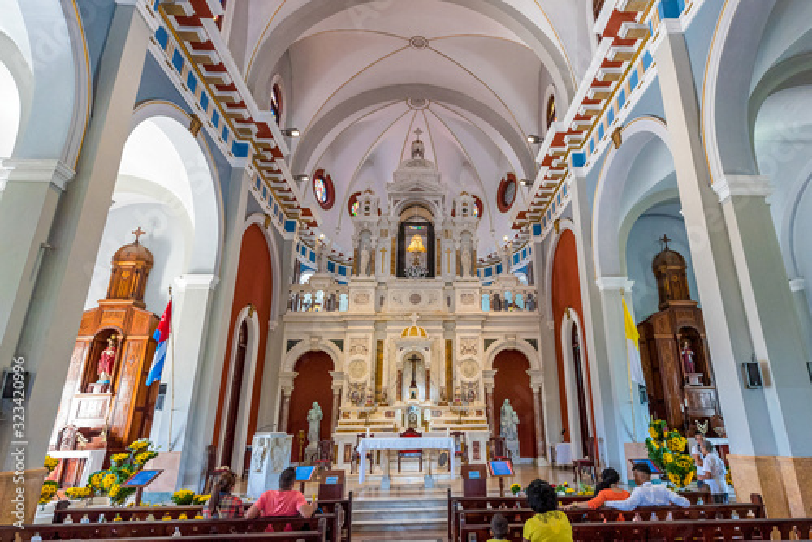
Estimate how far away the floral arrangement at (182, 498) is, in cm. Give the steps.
Opposite edges: (171, 497), (194, 496)
Actual size: about 28.5 cm
Apparent size = sqrt((194 - 171)^2 + (497 - 496)^2) = 23 px
Focal length: about 440 px
Distance from the camera = focal length * actual size / apparent size = 440 * 28.5 / 23 = 545.2 cm
